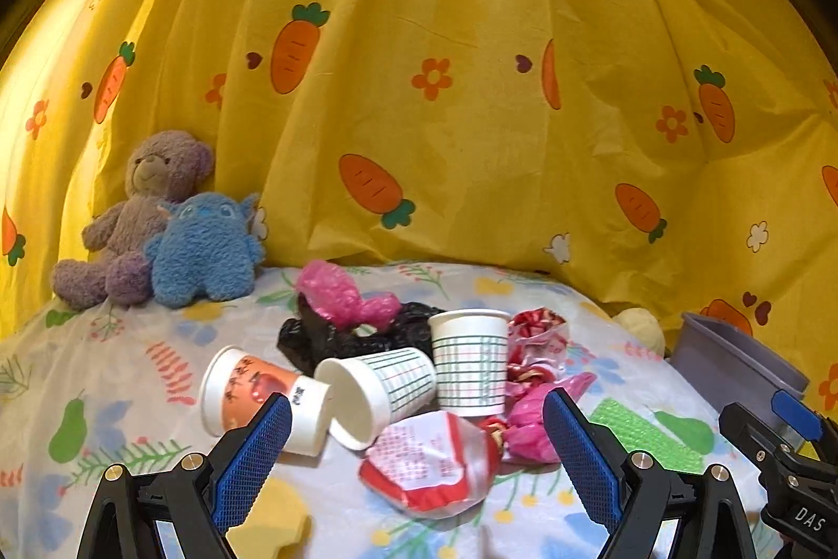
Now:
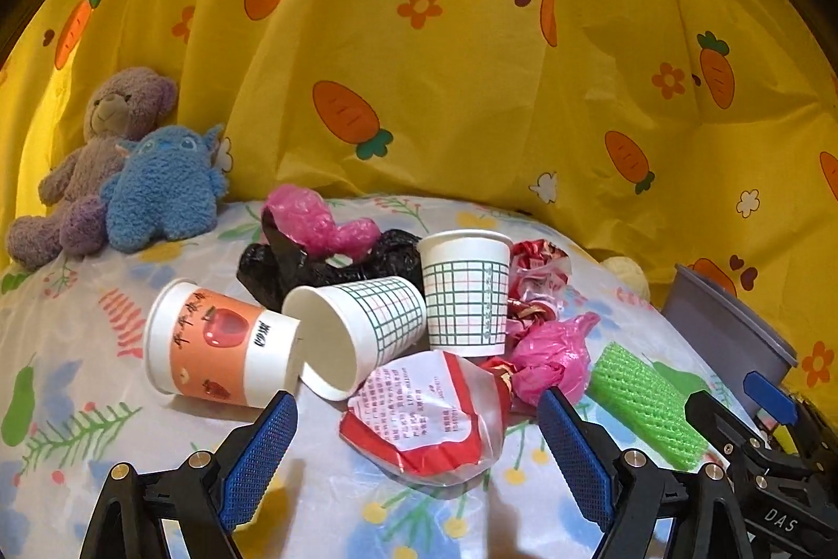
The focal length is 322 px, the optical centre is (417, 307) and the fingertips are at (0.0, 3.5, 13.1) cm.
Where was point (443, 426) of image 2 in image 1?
[440, 472]
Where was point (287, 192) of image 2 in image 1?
[318, 268]
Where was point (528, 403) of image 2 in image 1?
[520, 455]
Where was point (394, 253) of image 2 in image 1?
[412, 325]
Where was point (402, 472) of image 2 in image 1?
[406, 507]
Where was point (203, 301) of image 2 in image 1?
[250, 366]
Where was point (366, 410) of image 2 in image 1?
[379, 457]
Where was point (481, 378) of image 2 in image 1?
[474, 435]
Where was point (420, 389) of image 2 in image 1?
[422, 442]
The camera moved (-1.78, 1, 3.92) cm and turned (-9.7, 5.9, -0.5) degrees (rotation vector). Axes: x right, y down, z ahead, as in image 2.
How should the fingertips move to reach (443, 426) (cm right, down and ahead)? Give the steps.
Match in image 1: (440, 472)
Lens distortion: small
Without the rotation = (440, 472) rotated by (9.7, -5.9, 0.5) degrees = (405, 408)
Shift in x = 405 - 443 = -38 px
Pixels from centre = 405 - 417 = -12 px
Depth = (focal length × move right - pixels from centre × move ahead) / shift = (322 × (-1.78) - (-12) × 3.92) / (-38) = (-573.16 - (-47.04)) / (-38) = -526.12 / (-38) = 13.8 cm
Right of the camera ≈ 1.2 cm
Down from the camera ≈ 5.3 cm
From the fingertips = (right, down, depth) - fingertips = (1.2, 5.3, 13.8) - (0.0, 3.5, 13.1) = (1.2, 1.8, 0.7) cm
Is that point where the fingertips would close? no
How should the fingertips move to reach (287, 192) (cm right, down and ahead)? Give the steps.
Match in image 1: (318, 268)
Lens distortion: too large to triangulate
Depth by eye ≈ 27.4 cm
Right of the camera ≈ -12.3 cm
Down from the camera ≈ -10.9 cm
From the fingertips = (right, down, depth) - fingertips = (-12.3, -10.9, 27.4) - (0.0, 3.5, 13.1) = (-12.3, -14.4, 14.3) cm
Is that point where the fingertips would close? no
